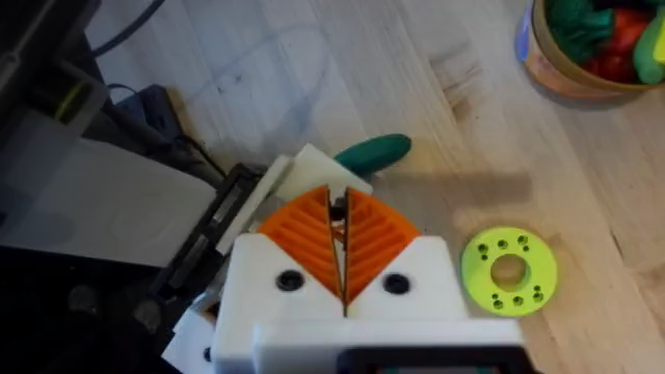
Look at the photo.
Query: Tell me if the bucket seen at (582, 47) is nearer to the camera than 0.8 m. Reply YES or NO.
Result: YES.
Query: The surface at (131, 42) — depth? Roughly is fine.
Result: 0.46 m.
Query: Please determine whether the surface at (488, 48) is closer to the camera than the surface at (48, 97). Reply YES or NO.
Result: NO.
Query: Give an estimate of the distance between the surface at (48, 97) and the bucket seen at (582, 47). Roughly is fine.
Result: 0.37 m.
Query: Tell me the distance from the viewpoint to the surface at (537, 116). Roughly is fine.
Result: 0.39 m.
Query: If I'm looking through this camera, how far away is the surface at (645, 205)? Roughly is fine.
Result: 0.37 m.
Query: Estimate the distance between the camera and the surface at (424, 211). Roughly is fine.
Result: 0.40 m.
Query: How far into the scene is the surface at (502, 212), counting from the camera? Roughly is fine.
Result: 0.39 m.
